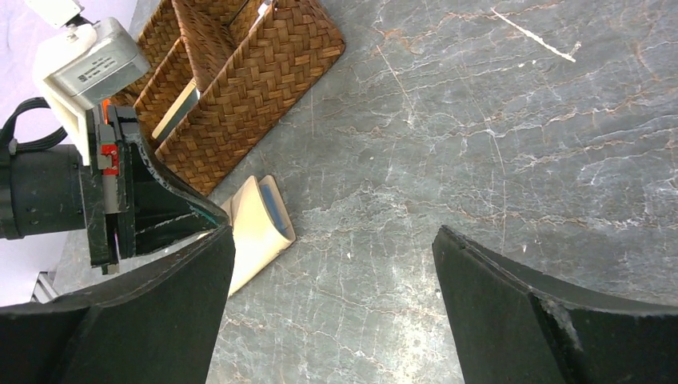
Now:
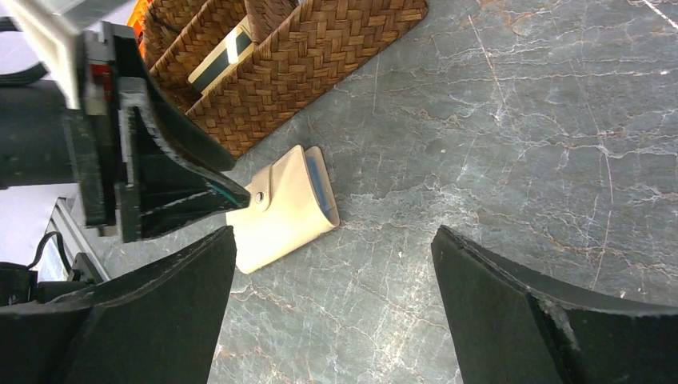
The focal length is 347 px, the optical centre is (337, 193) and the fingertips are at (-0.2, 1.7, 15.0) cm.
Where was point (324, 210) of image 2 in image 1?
[280, 229]
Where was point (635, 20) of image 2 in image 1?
[494, 30]
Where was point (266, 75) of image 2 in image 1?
[214, 118]
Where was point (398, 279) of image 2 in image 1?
[350, 278]
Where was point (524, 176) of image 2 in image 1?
[436, 166]
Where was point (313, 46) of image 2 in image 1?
[250, 87]
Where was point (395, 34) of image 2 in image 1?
[321, 68]
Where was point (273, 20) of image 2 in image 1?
[216, 72]
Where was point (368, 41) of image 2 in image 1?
[299, 77]
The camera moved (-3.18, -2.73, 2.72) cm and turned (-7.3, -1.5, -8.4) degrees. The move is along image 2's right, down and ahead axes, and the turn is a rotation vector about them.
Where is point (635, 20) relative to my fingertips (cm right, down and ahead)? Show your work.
Match in image 1: (494, 30)
Lens distortion: small
Without the rotation = (494, 30) rotated by (7.3, 1.5, 8.4) degrees = (544, -2)
Parallax in x = 544 - 635 = -91 px
Pixels from centre = 544 - 337 = 207 px
Depth = (focal length * move right - pixels from centre * move ahead) / parallax = (347 * (-3.18) - 207 * 2.72) / (-91) = (-1103.46 - 563.04) / (-91) = -1666.5 / (-91) = 18.3 cm
Right of the camera ~ 15.9 cm
Down from the camera ~ -9.2 cm
Offset = (right, down, depth) - fingertips = (15.9, -9.2, 18.3) - (-0.2, 1.7, 15.0) = (16.1, -10.9, 3.3) cm
Between the fingers? no
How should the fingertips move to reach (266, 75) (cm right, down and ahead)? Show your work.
Match in image 1: (214, 118)
Lens distortion: small
Without the rotation = (214, 118) rotated by (7.3, 1.5, 8.4) degrees = (235, 54)
Parallax in x = 235 - 266 = -31 px
Pixels from centre = 235 - 337 = -102 px
Depth = (focal length * move right - pixels from centre * move ahead) / parallax = (347 * (-3.18) - (-102) * 2.72) / (-31) = (-1103.46 - (-277.44)) / (-31) = -826.02 / (-31) = 26.6 cm
Right of the camera = (x - centre x) * depth / focal length = (266 - 337) * 26.6 / 347 = -5.4 cm
Down from the camera = (y - centre y) * depth / focal length = (75 - 193) * 26.6 / 347 = -9.0 cm
Offset = (right, down, depth) - fingertips = (-5.4, -9.0, 26.6) - (-0.2, 1.7, 15.0) = (-5.2, -10.7, 11.6) cm
Between the fingers? no
